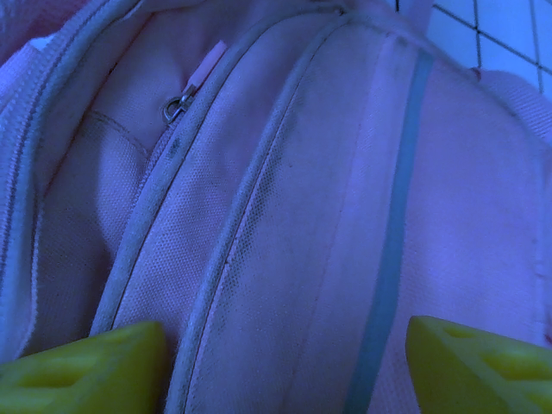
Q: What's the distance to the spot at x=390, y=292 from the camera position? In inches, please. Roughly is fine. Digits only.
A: 5
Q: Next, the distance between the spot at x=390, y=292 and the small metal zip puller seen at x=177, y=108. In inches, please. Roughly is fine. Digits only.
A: 4
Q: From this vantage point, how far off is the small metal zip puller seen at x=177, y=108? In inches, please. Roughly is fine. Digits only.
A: 5
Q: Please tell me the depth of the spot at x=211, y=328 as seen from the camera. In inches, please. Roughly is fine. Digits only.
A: 3
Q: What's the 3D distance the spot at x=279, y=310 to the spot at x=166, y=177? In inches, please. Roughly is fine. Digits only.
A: 2
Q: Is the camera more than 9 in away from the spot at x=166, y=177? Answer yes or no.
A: no
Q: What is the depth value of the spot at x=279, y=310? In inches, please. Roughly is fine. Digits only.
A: 4
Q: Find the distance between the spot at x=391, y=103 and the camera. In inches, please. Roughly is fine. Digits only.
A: 5
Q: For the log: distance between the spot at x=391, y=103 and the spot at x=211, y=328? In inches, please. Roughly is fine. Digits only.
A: 4
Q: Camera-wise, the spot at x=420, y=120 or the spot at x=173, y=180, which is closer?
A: spot at x=173, y=180
